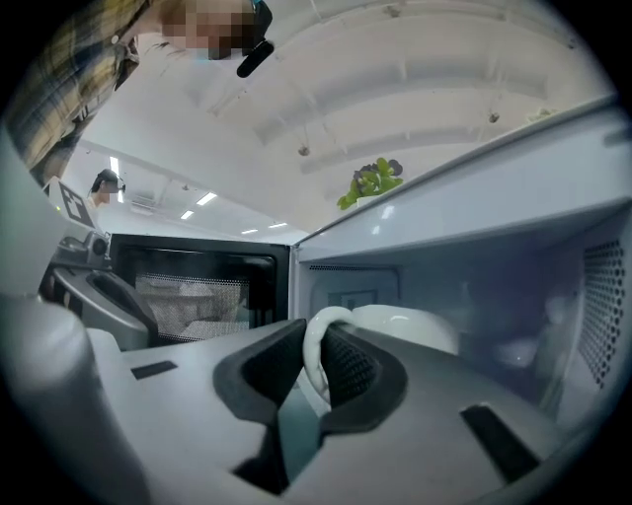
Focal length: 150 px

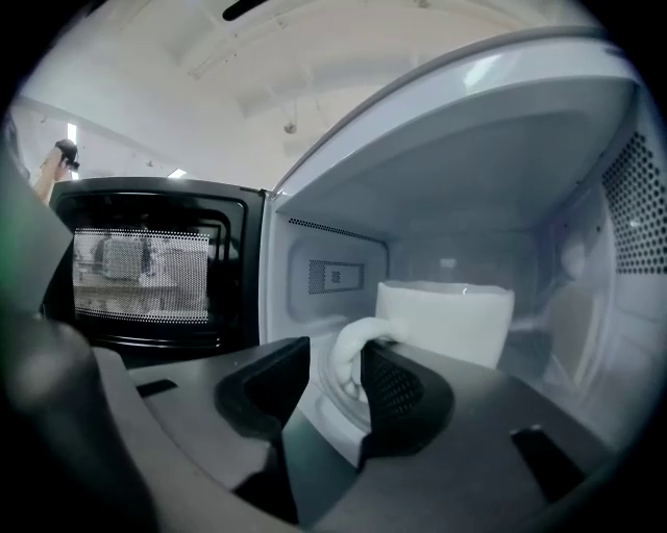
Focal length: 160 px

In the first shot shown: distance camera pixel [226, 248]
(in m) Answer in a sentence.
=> Pixel [226, 248] appears at a camera distance of 0.208 meters.
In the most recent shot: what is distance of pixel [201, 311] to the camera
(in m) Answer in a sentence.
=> The image puts pixel [201, 311] at a depth of 0.157 meters.
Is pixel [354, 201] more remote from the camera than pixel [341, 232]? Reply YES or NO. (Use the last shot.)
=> NO
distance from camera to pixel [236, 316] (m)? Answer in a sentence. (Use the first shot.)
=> The image puts pixel [236, 316] at a depth of 0.215 meters.
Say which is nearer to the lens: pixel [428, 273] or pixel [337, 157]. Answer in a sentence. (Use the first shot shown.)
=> Between pixel [337, 157] and pixel [428, 273], the nearer to the camera turns out to be pixel [428, 273].
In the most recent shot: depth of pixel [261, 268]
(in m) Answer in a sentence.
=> The distance from the camera to pixel [261, 268] is 0.183 meters.
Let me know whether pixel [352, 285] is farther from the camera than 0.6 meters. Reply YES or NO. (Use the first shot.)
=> NO
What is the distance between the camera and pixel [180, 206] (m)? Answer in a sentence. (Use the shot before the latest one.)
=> The image puts pixel [180, 206] at a depth of 3.521 meters.
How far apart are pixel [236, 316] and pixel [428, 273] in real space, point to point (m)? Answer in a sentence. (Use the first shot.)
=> The distance separating pixel [236, 316] and pixel [428, 273] is roughly 0.387 meters.
